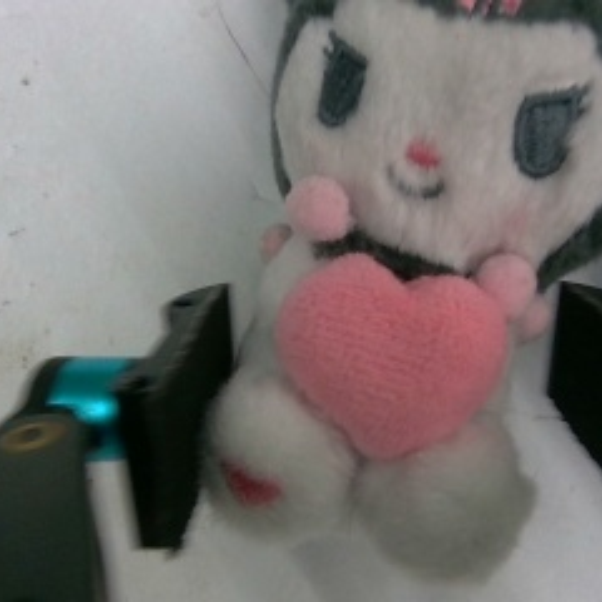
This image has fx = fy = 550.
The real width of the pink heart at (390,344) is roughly 26 mm.
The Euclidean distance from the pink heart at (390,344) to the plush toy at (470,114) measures 31 mm.
